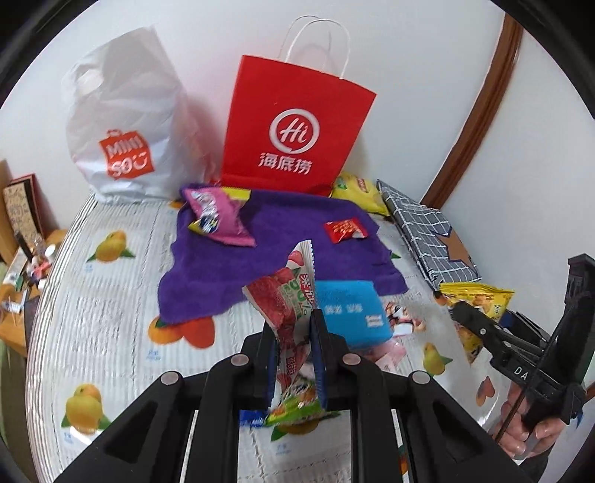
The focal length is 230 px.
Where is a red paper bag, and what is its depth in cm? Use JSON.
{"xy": [293, 126], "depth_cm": 33.8}
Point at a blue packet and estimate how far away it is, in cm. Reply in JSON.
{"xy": [351, 310], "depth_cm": 25.3}
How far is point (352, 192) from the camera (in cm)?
50.0
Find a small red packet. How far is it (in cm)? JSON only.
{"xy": [344, 230], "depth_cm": 41.4}
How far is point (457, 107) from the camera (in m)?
0.432
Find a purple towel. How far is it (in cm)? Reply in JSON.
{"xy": [275, 256], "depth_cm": 35.2}
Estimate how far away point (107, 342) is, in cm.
18.9
